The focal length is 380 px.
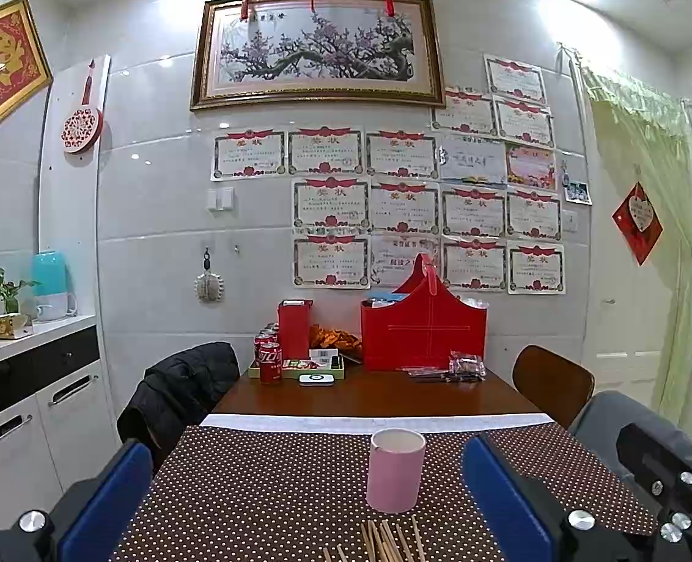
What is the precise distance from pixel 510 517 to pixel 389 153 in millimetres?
1376

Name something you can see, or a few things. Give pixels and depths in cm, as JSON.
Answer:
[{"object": "brown dotted tablecloth", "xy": [242, 536], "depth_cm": 40.3}, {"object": "red basket", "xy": [423, 328], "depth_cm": 117.6}, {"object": "black jacket", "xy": [181, 390], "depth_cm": 84.8}, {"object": "upright pink cup", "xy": [395, 470], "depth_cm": 46.8}]

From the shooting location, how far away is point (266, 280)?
135.0 centimetres

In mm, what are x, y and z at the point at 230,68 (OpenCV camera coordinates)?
(-425, -862, 1276)

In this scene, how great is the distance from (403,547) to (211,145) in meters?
1.38

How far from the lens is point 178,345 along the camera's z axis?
53.09 inches

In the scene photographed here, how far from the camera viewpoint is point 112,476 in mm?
75

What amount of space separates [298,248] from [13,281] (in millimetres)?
1173

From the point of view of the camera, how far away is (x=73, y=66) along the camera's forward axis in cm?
119.2

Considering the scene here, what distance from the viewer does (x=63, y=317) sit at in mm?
1207

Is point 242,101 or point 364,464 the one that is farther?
point 242,101

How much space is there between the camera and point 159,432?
28.04 inches

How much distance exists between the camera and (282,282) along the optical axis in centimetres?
135.3

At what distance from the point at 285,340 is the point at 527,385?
85.1 centimetres

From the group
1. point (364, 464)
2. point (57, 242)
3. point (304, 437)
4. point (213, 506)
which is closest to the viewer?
point (213, 506)

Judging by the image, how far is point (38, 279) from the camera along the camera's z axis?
3.666 feet

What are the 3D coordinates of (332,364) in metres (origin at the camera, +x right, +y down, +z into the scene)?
(-0.038, 0.253, 1.120)

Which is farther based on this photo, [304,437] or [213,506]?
[304,437]
